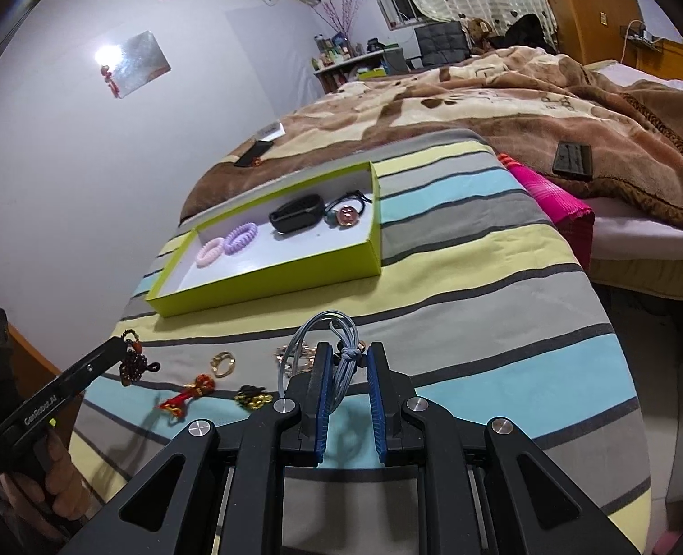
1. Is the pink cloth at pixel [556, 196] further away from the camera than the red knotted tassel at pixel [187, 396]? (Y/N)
Y.
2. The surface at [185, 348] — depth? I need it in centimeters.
23.3 cm.
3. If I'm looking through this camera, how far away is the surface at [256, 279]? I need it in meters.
0.221 m.
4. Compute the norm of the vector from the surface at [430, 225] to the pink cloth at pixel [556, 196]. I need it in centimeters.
24.6 cm.
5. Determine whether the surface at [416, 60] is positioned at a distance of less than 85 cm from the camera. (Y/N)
N.
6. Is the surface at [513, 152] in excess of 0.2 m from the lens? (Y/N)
Y.
